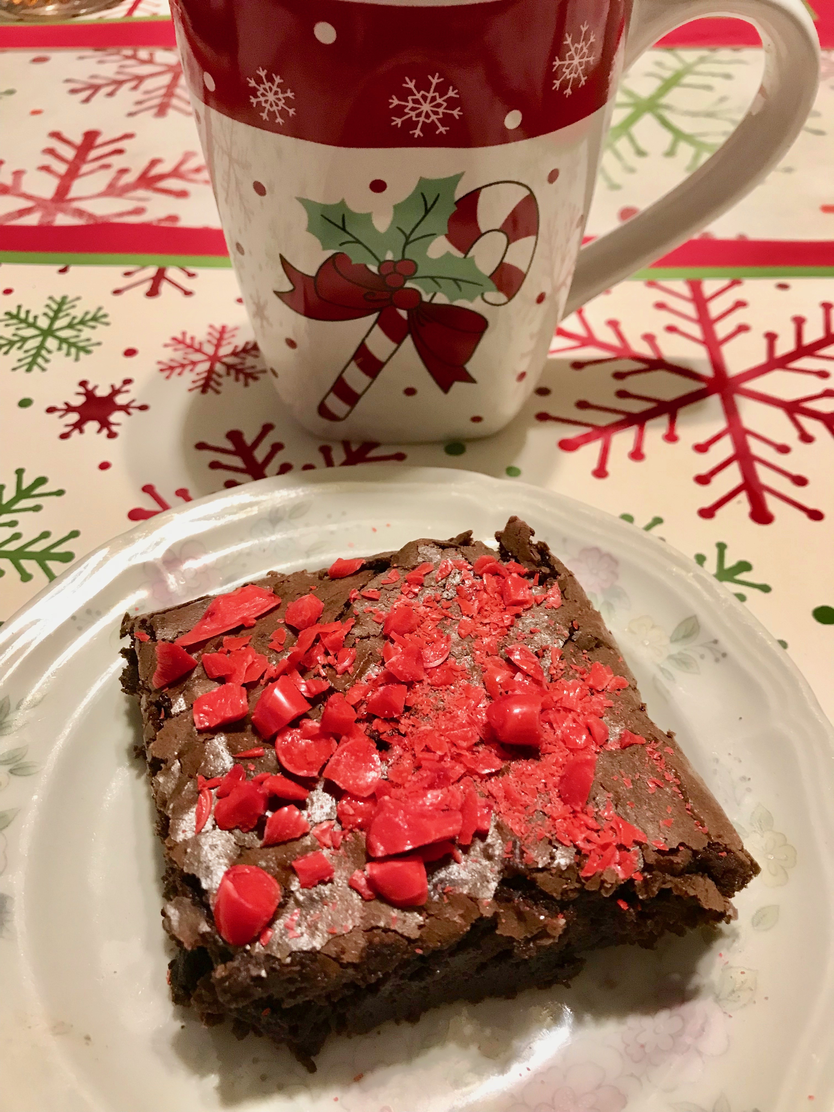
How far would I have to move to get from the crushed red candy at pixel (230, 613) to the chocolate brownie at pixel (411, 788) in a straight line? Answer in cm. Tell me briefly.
Somewhere around 3.9 cm.
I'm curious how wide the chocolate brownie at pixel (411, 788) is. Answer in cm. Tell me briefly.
Roughly 7.3 cm.
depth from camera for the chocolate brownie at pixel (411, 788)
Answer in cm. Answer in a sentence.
The camera is 14.0 cm from the chocolate brownie at pixel (411, 788).
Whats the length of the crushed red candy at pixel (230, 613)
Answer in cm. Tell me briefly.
1.6 cm end to end.
